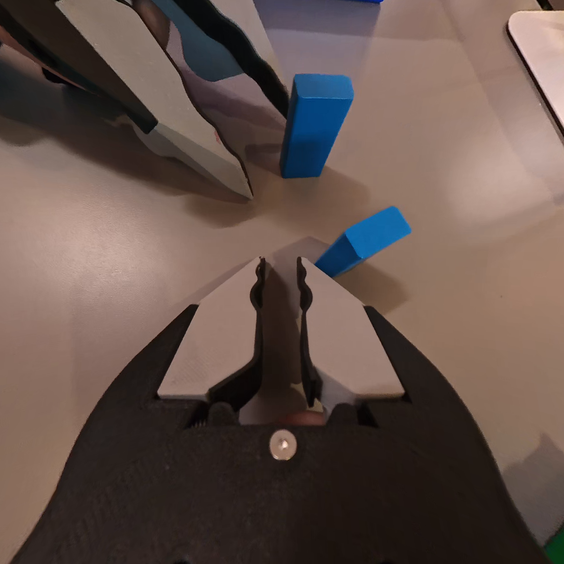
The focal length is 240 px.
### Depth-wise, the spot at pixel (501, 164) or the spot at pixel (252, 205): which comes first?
The spot at pixel (252, 205).

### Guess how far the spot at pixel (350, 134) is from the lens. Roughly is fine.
0.19 metres.

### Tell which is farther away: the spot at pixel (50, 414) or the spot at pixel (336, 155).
The spot at pixel (336, 155).

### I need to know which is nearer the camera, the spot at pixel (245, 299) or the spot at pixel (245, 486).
The spot at pixel (245, 486).

